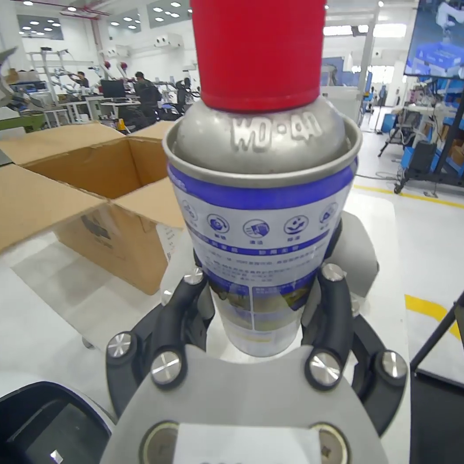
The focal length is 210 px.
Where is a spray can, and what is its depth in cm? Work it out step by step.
Location: (262, 228)
Endpoints: (170, 178), (353, 178)
Size in the image = 353 - 170 = 183 px
Physical size ≈ 5.4 cm
Depth = focal length × physical size / size in the image = 210 × 5.4 / 183 = 6.2 cm
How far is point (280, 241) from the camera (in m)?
0.064
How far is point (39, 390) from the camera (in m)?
0.447
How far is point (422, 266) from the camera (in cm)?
124.7
